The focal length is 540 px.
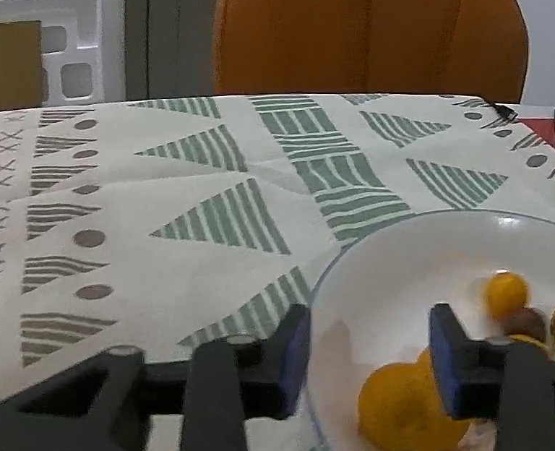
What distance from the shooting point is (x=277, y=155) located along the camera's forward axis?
1.247 ft

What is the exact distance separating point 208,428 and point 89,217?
264 millimetres

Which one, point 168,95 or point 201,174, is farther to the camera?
point 168,95

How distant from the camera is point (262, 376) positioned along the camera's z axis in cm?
10.2

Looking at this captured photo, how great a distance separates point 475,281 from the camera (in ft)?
0.890

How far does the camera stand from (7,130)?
0.395 meters

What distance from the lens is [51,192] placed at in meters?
0.333

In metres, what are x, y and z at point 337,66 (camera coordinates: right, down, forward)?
(0.079, -0.219, 0.718)

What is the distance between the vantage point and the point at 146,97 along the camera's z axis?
1.687 meters

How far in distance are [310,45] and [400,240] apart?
47.5cm

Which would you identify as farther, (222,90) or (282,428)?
(222,90)

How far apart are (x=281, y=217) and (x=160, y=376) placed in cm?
23.5

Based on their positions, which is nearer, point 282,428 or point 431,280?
point 282,428

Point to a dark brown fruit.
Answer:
(526, 323)

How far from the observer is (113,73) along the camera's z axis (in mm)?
1608

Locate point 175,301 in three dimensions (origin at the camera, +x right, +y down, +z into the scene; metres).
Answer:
(-0.052, 0.038, 0.268)

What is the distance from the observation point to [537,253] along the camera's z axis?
0.902ft

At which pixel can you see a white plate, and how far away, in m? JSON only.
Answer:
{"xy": [414, 246], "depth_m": 0.269}

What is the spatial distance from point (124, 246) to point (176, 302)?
53 mm

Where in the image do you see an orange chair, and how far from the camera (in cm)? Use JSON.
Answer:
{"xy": [371, 3], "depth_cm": 71.5}
